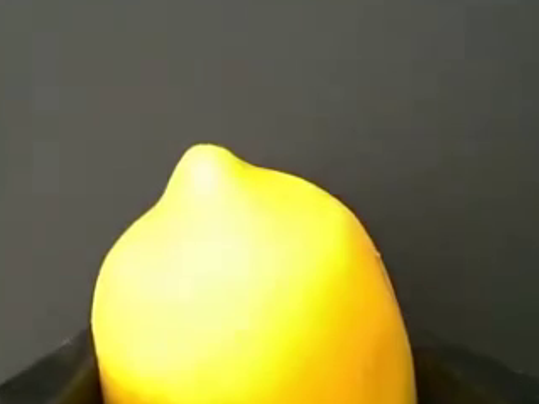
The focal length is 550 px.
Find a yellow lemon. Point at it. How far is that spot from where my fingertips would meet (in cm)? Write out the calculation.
Where the fingertips would meet: at (249, 356), depth ≈ 11.0 cm
Yellow lemon: at (255, 355), depth ≈ 7.4 cm
Ahead = object depth - fingertip depth = 7.4 - 11.0 = -3.6 cm
Right of the fingertips ≈ -0.2 cm
Down from the fingertips ≈ -0.6 cm
Distance = √(ahead² + right² + down²) = √((-3.6)² + (-0.2)² + (-0.6)²) = 3.7 cm
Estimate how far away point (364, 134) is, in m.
0.165
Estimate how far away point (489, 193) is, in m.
0.160
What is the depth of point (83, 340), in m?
0.097
